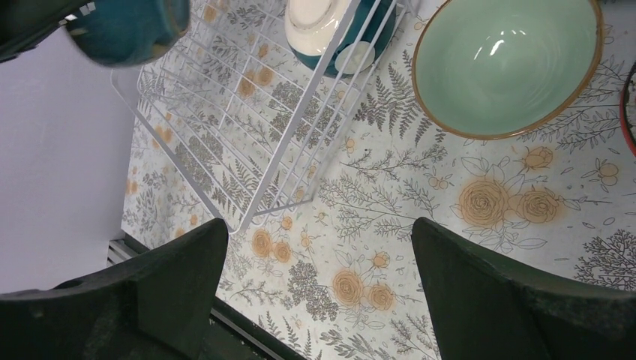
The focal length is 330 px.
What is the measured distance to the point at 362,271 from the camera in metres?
0.36

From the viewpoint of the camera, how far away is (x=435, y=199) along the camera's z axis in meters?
0.31

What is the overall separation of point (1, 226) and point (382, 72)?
0.77m

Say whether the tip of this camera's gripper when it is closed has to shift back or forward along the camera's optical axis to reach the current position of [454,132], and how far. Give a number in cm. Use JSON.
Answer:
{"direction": "forward", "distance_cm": 9.4}

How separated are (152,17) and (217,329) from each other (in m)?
0.44

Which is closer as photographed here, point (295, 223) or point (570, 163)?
point (570, 163)

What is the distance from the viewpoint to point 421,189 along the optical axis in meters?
0.32

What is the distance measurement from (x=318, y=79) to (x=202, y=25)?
41.9cm

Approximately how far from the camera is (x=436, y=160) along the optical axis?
31.2 centimetres

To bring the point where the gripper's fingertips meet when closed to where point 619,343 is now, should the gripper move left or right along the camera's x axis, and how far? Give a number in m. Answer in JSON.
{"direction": "right", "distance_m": 0.047}

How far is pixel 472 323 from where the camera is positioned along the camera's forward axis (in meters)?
0.09

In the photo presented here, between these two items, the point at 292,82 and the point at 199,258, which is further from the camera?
the point at 292,82

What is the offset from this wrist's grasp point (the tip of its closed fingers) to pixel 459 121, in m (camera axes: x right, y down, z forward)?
(0.108, -0.067, 0.102)

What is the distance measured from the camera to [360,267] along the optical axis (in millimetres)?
359

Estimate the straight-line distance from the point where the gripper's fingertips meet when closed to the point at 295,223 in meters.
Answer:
0.27

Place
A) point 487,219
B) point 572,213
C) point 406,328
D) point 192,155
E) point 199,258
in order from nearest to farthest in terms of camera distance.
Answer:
point 199,258, point 572,213, point 487,219, point 406,328, point 192,155

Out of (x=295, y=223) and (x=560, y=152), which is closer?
(x=560, y=152)

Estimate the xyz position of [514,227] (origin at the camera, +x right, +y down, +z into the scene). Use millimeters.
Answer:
(163, 37, 270)

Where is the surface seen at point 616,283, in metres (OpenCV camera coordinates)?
(0.212, 0.072, 0.231)

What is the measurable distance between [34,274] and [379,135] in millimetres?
786

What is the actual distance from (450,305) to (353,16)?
26.1 cm

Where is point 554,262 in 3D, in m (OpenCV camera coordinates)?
(0.184, 0.062, 0.252)

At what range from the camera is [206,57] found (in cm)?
55.9

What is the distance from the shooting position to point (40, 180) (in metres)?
0.66

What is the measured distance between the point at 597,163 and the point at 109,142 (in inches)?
33.63

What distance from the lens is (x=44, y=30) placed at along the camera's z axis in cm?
22.4

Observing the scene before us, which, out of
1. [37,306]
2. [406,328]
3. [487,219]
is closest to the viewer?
[37,306]
